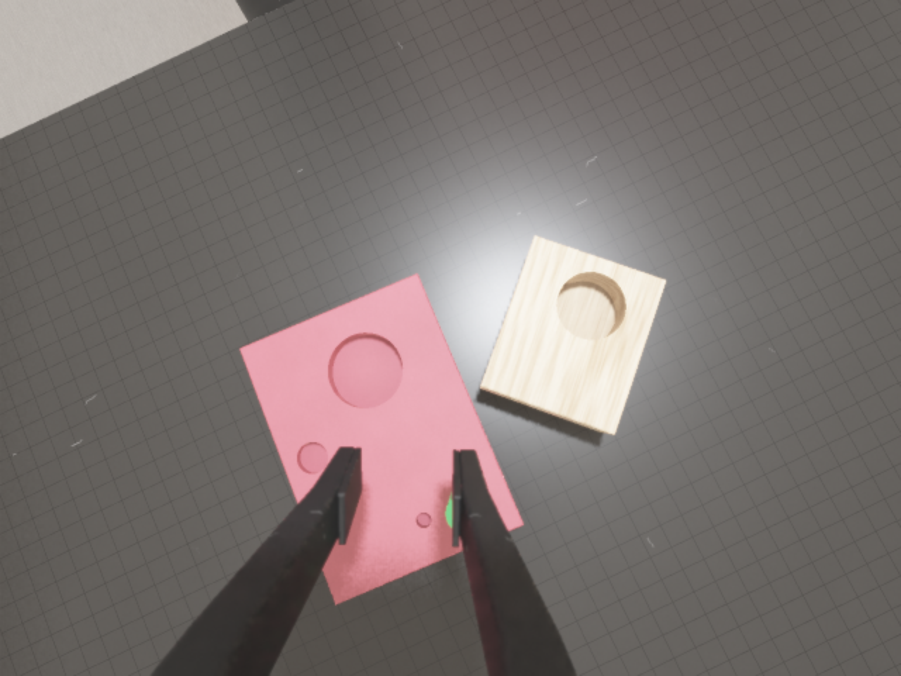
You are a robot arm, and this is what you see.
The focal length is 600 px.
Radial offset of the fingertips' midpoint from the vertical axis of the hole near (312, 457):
46 mm
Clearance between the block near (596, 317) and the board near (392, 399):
5 mm
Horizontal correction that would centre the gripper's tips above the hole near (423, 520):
26 mm
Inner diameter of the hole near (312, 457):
13 mm
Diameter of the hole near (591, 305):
26 mm
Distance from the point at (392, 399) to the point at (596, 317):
88 mm
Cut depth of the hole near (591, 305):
17 mm
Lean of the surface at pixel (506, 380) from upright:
90°
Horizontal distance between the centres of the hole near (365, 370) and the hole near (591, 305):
91 mm
